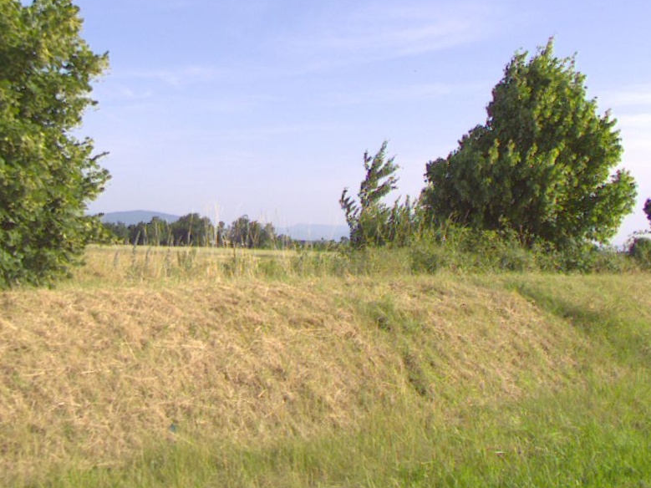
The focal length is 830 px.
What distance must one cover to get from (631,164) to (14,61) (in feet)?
50.1

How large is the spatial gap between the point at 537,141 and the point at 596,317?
7125mm

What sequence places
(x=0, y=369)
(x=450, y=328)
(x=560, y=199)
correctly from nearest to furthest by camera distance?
1. (x=0, y=369)
2. (x=450, y=328)
3. (x=560, y=199)

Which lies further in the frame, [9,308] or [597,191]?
[597,191]

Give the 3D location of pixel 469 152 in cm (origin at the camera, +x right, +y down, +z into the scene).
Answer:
(282, -180, 1791)

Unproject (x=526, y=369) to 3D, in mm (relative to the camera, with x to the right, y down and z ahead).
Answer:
(1879, 1168, 8501)

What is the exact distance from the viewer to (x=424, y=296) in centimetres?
922

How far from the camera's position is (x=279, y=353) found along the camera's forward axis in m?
6.36

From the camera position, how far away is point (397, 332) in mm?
7861

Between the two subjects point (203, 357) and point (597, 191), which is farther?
point (597, 191)

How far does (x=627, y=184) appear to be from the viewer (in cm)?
1746

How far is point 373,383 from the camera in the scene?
22.3 feet

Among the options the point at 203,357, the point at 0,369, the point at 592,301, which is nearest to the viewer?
the point at 0,369

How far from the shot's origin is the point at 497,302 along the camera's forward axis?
9671 millimetres

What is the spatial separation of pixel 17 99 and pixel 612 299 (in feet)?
26.1

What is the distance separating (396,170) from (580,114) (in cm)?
3382

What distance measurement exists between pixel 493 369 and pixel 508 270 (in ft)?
16.1

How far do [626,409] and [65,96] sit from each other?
555 centimetres

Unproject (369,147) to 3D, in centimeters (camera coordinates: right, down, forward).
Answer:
(244, -561, 5162)

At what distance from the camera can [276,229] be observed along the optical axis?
37.8 feet

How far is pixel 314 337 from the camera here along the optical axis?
6.98 m

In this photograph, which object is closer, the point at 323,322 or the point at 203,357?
the point at 203,357

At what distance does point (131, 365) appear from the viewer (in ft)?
17.4
